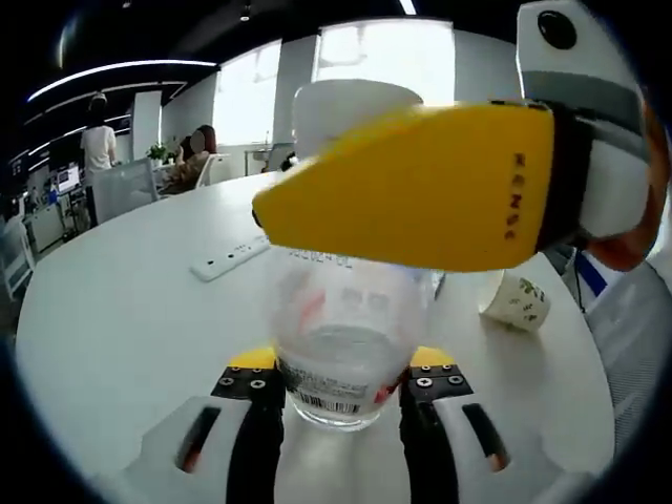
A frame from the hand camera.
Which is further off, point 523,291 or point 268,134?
Point 268,134 is more distant.

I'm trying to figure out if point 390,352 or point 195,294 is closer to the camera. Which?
It's point 390,352.

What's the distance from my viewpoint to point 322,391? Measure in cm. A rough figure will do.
Depth: 7 cm.

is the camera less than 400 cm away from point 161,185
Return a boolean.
True

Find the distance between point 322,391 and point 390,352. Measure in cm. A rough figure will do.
Around 3 cm, point to point.

